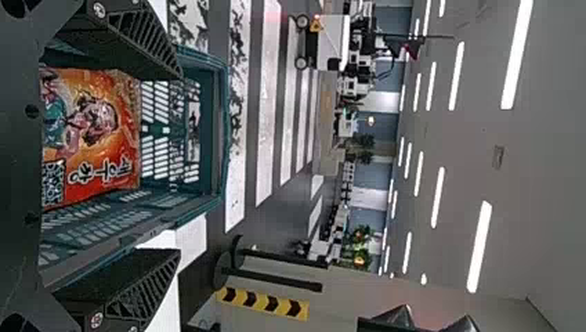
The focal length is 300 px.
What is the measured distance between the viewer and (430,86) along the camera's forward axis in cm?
784.0

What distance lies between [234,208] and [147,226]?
8.167 feet

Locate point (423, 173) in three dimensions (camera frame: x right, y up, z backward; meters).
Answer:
(3.320, -0.231, -7.612)

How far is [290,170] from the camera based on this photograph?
469.6 centimetres

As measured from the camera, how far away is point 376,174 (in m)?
13.754

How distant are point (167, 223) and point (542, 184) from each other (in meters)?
3.342

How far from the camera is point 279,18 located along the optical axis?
342.0 centimetres

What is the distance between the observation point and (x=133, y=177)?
0.425 metres

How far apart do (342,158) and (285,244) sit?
3988mm

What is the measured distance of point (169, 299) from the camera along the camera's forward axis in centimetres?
61.0

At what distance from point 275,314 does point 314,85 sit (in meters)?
4.464

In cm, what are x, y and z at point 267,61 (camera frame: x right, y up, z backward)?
(-27.2, 109.1, -317.0)

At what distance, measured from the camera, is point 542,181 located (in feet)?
8.785

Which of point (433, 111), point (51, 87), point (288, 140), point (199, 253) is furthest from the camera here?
point (433, 111)

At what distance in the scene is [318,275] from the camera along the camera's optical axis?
2.935 meters

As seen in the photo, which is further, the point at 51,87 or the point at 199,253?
the point at 199,253

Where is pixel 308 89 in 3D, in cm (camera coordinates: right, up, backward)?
(28.0, 134.3, -534.6)

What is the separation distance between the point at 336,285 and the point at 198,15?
246.5 cm

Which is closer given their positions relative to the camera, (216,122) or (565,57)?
(216,122)

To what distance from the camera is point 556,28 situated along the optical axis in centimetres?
274.9

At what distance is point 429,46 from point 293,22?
636.9 cm

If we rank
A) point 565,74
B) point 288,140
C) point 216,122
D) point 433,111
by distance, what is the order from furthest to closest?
1. point 433,111
2. point 288,140
3. point 565,74
4. point 216,122

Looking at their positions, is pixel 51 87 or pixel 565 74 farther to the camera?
pixel 565 74
